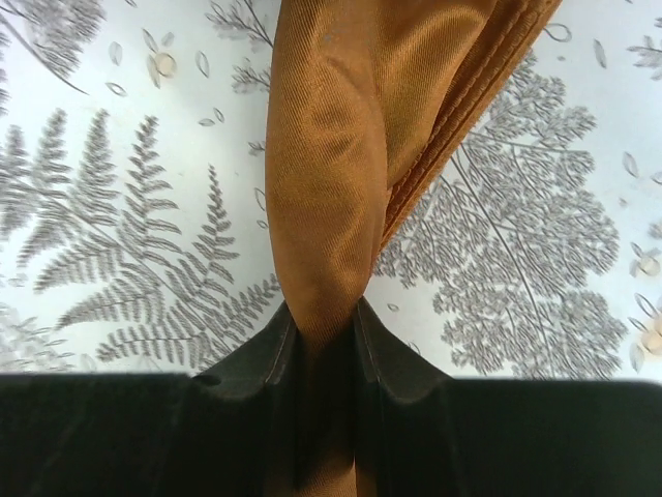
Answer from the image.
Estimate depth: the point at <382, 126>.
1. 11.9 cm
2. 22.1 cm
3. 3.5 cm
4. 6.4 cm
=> 1.
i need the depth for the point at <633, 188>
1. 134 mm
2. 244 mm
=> 1.
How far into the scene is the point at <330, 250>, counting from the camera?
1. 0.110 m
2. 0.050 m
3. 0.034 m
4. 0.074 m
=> 1.
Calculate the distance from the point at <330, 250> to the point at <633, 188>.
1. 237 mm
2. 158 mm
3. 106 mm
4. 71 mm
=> 3.
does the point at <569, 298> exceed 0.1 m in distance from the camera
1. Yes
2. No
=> 1.
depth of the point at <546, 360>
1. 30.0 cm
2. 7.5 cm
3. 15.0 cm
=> 3.
